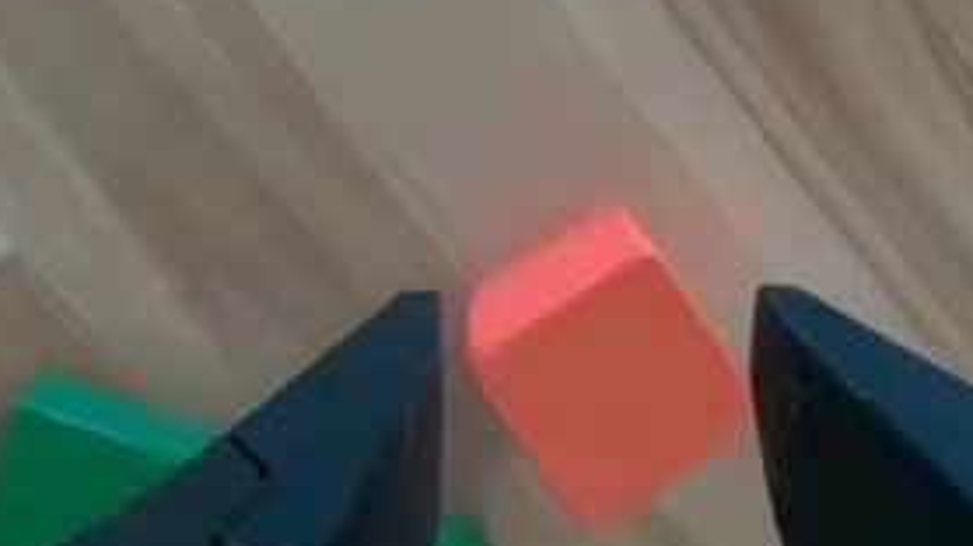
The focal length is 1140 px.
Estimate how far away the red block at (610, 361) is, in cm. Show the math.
Physical size ~ 2.9 cm
Endpoints: (511, 430), (693, 305)
Size in the image = sqrt((693 - 511)**2 + (430 - 305)**2) = 221 px
Depth = focal length * physical size / size in the image = 1140 * 2.9 / 221 = 15.0 cm
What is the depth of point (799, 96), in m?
0.180
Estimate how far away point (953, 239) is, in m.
0.185
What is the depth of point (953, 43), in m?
0.180
